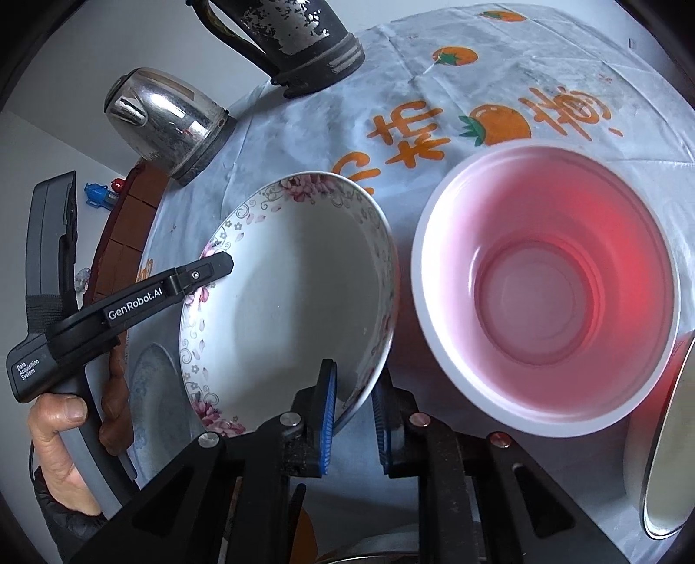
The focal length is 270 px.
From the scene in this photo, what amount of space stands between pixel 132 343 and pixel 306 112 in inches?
16.85

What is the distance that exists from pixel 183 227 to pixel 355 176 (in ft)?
0.90

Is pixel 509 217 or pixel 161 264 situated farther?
pixel 161 264

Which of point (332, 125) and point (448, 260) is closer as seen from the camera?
point (448, 260)

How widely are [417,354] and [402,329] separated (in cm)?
1.6

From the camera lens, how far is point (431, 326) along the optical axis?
8.4cm

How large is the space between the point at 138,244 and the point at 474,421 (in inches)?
86.38

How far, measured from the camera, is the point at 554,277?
0.11 m

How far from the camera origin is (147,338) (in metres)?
0.29

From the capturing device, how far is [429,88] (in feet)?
0.60

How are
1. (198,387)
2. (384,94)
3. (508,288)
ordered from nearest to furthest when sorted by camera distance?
(508,288) < (198,387) < (384,94)

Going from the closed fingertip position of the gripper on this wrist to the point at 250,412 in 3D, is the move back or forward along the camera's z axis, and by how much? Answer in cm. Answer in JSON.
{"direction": "forward", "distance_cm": 2.3}

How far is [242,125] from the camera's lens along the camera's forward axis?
1.124ft

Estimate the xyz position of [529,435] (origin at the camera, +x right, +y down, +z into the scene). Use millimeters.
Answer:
(87, 67, 96)

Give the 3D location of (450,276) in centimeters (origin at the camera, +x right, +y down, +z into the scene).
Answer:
(4.0, -0.9, 10.1)

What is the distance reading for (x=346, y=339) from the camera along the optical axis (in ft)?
0.49

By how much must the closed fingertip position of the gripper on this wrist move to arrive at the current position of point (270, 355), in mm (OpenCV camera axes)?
(-55, 2, 43)

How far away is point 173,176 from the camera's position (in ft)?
1.20

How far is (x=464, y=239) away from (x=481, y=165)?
3.4 cm

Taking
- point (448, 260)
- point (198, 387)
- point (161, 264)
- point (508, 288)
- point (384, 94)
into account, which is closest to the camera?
point (448, 260)

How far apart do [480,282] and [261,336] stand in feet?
0.47

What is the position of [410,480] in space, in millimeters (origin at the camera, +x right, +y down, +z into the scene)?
(32, 96, 115)

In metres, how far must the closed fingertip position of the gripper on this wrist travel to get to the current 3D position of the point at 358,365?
0.005

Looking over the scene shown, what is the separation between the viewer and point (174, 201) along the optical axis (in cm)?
38.0

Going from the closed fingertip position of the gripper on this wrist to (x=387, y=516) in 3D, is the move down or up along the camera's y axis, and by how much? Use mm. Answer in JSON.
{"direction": "down", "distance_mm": 86}

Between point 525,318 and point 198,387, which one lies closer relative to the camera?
point 525,318

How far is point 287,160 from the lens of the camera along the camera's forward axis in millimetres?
238
